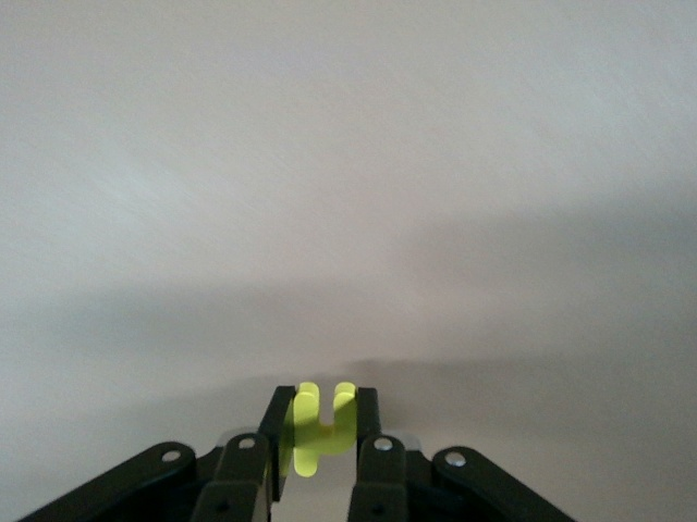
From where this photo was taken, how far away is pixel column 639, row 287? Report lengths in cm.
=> The depth of pixel column 639, row 287 is 17.3 cm.
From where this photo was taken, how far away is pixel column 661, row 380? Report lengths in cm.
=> The depth of pixel column 661, row 380 is 17.7 cm.
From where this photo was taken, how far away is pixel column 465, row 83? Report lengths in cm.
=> The depth of pixel column 465, row 83 is 16.9 cm.
